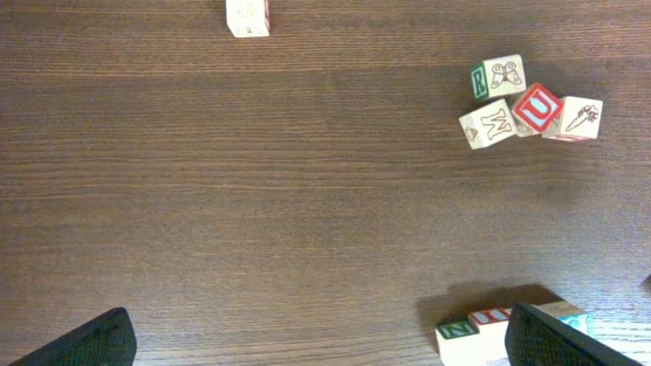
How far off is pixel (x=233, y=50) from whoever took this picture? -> Looks like 13.2 inches.
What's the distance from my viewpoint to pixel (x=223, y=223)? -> 13.3 inches from the camera.
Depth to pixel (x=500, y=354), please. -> I'd say 12.2 inches.
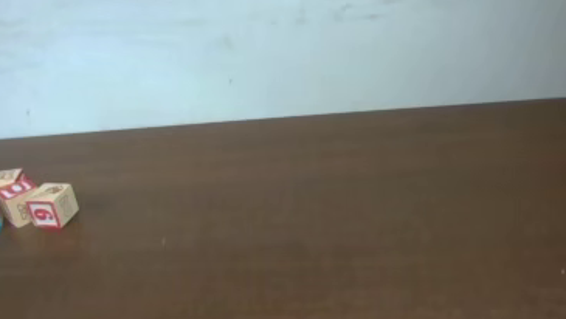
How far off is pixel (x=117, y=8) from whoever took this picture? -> Looks like 22.6 inches.
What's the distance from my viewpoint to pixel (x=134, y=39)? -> 23.2 inches from the camera.
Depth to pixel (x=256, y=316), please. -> I'd say 13.2 inches.
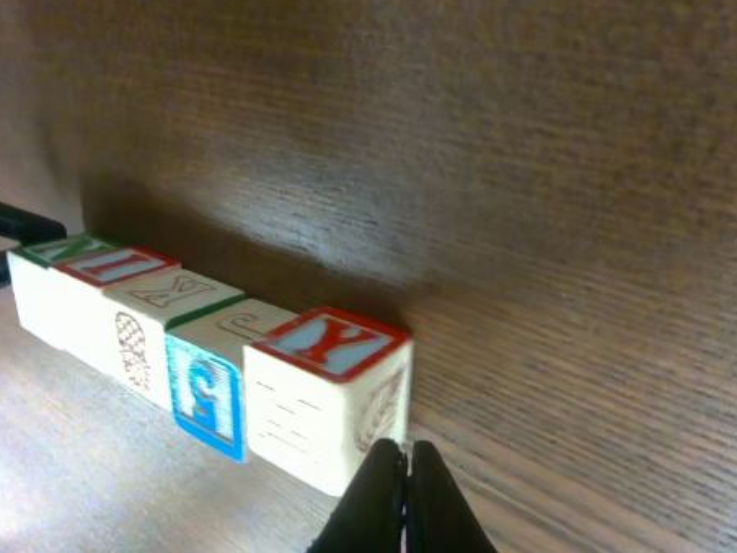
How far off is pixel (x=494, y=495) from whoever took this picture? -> Looks like 5.2 inches.
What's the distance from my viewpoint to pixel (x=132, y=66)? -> 6.7 inches from the camera.
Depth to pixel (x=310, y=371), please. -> I'd say 4.6 inches.
